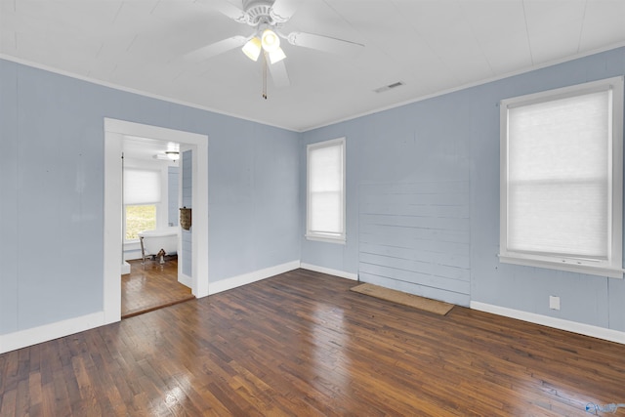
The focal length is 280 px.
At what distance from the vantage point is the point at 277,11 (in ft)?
5.49

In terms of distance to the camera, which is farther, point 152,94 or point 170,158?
point 170,158

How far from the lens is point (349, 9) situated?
2002 mm

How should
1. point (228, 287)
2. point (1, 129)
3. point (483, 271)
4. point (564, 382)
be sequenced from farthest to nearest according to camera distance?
point (228, 287) → point (483, 271) → point (1, 129) → point (564, 382)

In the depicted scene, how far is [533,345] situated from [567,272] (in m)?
0.85

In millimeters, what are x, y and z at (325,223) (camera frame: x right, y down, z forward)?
(245, 272, 5121)

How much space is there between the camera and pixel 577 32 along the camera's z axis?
2338 millimetres

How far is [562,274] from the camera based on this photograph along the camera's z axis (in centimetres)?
283

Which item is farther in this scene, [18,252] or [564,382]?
[18,252]

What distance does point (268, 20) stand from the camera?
1.87 meters

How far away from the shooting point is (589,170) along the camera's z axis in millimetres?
2660

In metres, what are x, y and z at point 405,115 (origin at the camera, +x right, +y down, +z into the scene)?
(1.35, -1.34, 3.98)

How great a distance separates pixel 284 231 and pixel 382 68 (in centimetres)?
327

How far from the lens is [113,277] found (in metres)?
3.20

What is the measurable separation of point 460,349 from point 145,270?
568cm

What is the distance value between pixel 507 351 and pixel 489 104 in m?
2.64

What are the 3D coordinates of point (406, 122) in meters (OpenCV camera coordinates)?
(1.36, -1.24, 3.97)

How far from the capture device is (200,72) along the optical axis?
9.73 ft

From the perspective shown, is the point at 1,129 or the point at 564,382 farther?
the point at 1,129

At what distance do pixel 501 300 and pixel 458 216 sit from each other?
1.07 metres

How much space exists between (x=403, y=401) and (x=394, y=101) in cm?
357

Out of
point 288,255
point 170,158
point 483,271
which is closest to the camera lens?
point 483,271

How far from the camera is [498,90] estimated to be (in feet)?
10.4
